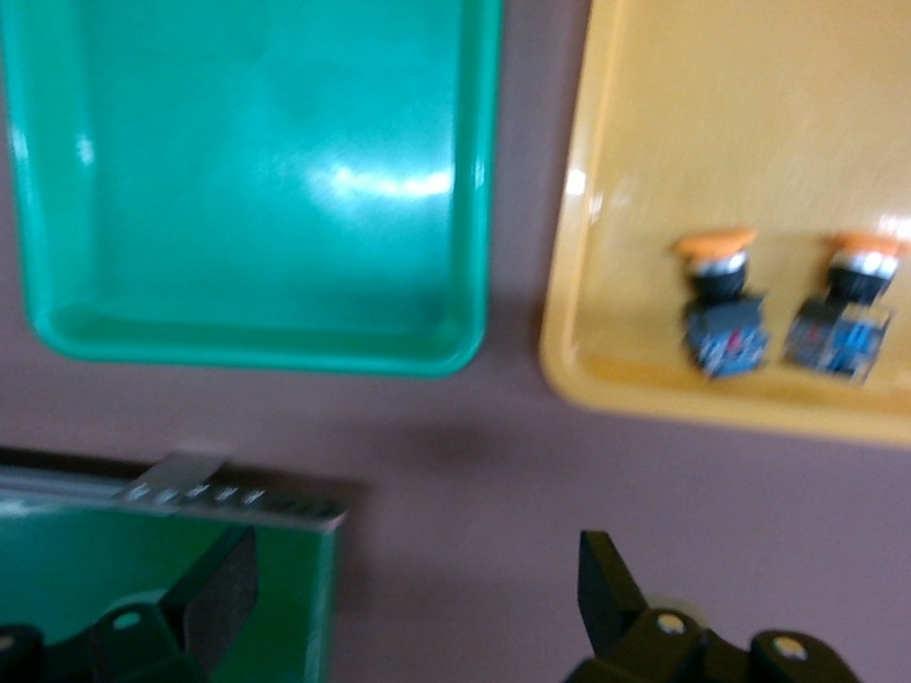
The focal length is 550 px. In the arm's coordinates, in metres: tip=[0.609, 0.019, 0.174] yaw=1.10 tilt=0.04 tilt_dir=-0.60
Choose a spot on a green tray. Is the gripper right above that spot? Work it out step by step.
Green tray: at (254, 177)
Where the gripper would land: (439, 398)
Offset right in the picture: about -0.103 m
Offset up in the picture: about 0.130 m
Picture right, in the arm's axes = (cos(yaw), sin(yaw)) = (cos(1.10), sin(1.10)) = (0.454, 0.891)
Picture up, in the arm's axes = (-sin(yaw), cos(yaw)) = (-0.891, 0.454)
Move = offset right * picture right + offset up * picture up = -0.103 * (0.454, 0.891) + 0.130 * (-0.891, 0.454) = (-0.163, -0.033) m
New position = tip + move = (0.609, 0.019) + (-0.163, -0.033) = (0.446, -0.014) m
Length of the move = sqrt((-0.163)^2 + (-0.033)^2) = 0.166 m
Lined up (within 0.02 m)? 0.166 >= 0.02, so no
